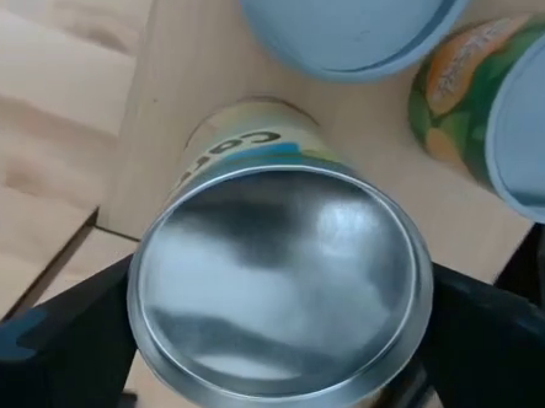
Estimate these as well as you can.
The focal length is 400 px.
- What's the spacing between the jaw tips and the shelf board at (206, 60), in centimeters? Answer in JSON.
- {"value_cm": 9.7}
